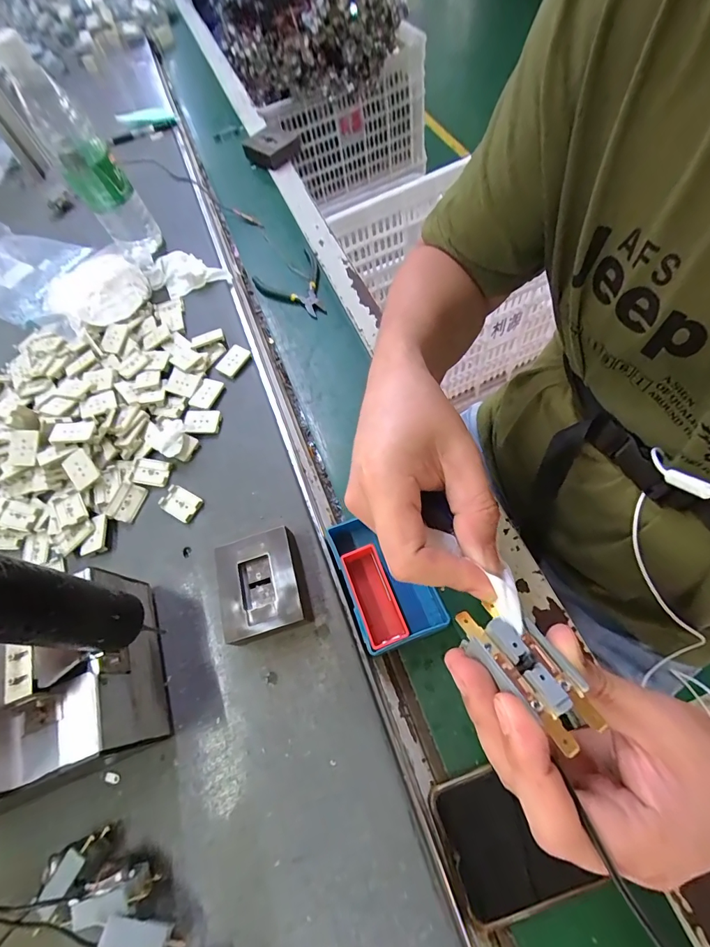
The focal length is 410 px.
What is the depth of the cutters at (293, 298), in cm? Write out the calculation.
Edge pixels: (257, 290), (317, 260)
Actual span ≈ 9.2 cm
Apparent span = sqrt((317 - 257)^2 + (290 - 260)^2) = 67 px
Distance from the camera = focal length * actual span / apparent span = 410 * 9.2 / 67 = 56.3 cm
